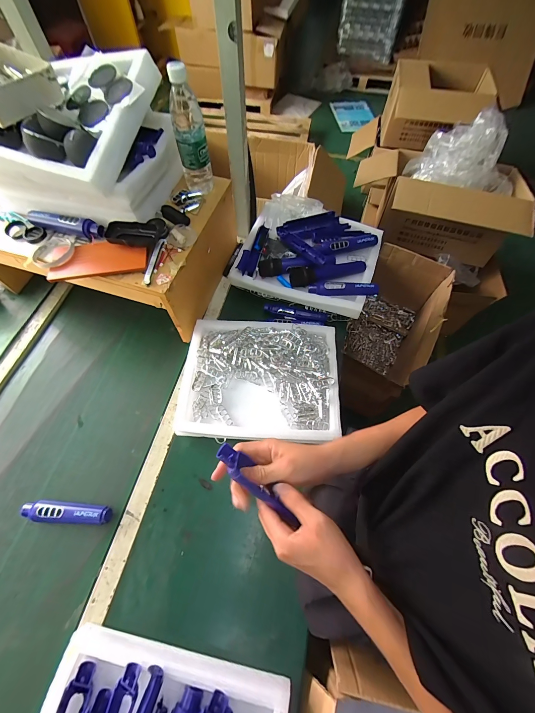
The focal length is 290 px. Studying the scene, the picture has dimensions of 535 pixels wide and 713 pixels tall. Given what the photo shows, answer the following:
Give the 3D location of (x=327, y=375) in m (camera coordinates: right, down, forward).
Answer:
(0.137, 0.043, 0.659)

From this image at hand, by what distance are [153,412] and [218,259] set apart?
45.3 centimetres

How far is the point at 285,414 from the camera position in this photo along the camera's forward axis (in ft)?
2.081

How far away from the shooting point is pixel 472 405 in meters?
0.269

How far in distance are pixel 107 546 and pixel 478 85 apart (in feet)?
8.713

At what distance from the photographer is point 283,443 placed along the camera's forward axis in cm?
37.6

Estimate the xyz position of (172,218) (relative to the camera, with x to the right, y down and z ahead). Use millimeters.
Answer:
(-216, -313, 650)

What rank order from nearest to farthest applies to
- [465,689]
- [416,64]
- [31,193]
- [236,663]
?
[465,689] → [236,663] → [31,193] → [416,64]

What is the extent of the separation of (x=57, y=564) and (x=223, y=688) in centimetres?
36.1

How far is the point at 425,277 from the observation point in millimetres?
1110

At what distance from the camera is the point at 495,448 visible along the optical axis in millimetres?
255

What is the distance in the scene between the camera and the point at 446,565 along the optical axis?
0.264 m

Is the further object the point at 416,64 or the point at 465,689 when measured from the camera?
the point at 416,64

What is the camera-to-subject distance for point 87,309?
0.812 m

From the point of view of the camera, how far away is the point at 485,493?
25.2cm

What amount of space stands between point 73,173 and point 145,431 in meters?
0.517

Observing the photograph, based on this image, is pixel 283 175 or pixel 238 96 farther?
pixel 283 175

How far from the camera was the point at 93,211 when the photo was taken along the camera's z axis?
1.981 ft

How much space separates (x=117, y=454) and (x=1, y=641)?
0.325 m

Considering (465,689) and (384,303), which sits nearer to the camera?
(465,689)

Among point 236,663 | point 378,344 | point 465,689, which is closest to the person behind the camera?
point 465,689

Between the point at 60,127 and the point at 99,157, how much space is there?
11.4 cm

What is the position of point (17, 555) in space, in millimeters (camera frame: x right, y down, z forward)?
(-472, 376, 541)
